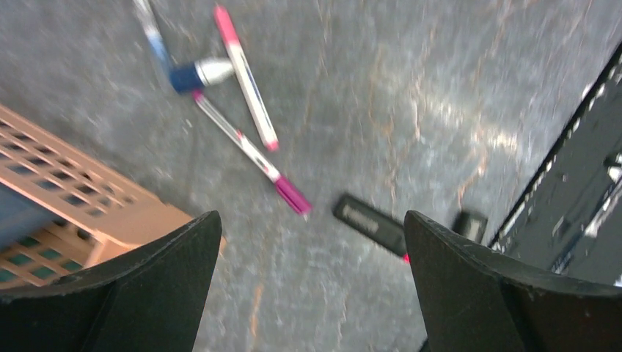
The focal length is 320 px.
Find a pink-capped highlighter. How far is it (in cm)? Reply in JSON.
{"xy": [288, 192], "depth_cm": 27.7}
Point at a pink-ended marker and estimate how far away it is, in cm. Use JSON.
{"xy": [221, 15], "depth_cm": 25.9}
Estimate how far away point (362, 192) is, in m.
0.29
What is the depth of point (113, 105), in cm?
27.9
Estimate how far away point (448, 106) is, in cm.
27.3
